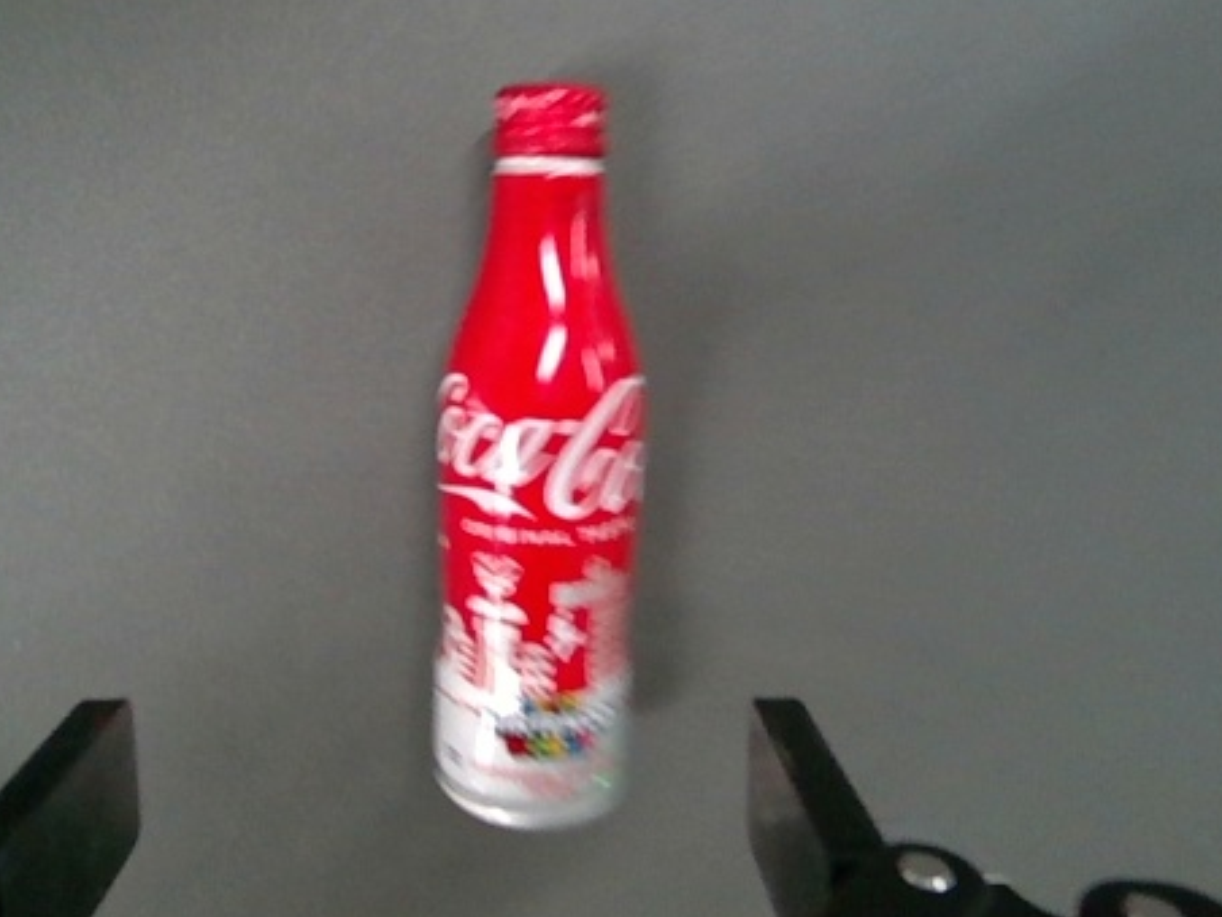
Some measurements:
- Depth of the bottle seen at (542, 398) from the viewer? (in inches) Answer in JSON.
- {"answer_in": 9.6}
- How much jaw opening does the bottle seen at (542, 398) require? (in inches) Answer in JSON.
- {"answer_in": 2.0}
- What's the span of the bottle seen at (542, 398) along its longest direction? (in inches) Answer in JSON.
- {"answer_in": 7.2}
